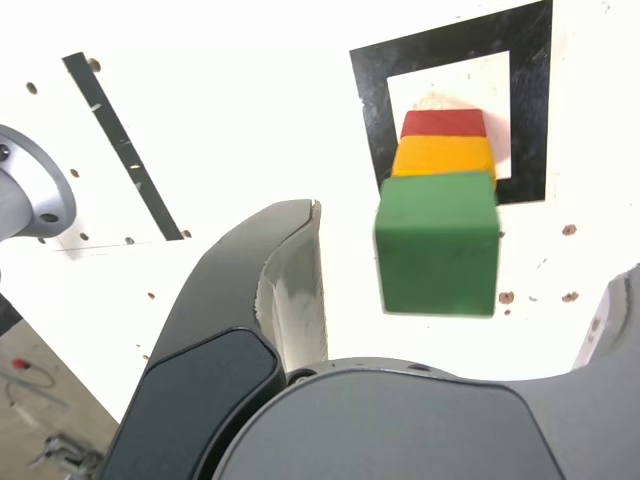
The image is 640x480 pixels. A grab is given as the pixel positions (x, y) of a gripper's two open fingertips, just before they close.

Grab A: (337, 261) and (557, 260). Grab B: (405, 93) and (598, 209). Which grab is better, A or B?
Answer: A

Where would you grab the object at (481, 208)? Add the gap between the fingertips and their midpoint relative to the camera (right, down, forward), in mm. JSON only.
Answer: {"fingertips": [[354, 225], [524, 232]], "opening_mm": 63, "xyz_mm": [45, -4, 150]}

